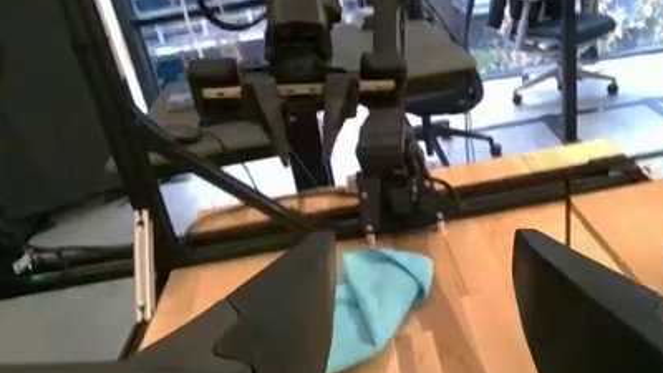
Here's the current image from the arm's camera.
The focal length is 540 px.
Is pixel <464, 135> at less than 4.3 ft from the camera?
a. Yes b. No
b.
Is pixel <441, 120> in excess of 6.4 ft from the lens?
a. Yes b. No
a.
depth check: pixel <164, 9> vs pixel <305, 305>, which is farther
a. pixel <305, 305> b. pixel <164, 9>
b.
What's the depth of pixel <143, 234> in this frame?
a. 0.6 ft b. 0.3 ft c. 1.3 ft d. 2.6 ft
d.
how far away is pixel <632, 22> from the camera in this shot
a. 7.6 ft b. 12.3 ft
b.
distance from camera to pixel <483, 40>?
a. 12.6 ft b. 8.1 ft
a.
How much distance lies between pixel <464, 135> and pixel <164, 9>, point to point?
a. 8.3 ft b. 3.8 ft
a.
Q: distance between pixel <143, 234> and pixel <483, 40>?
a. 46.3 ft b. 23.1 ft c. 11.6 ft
c.
